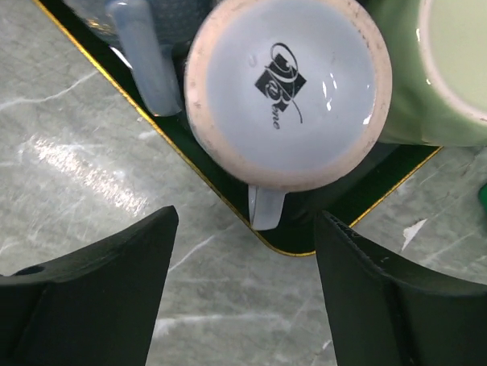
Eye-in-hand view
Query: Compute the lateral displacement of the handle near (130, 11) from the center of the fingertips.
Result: Left 3.8 centimeters.
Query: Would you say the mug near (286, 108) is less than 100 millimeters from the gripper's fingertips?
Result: Yes.
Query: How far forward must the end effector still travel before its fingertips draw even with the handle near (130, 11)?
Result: Roughly 3.1 centimeters.
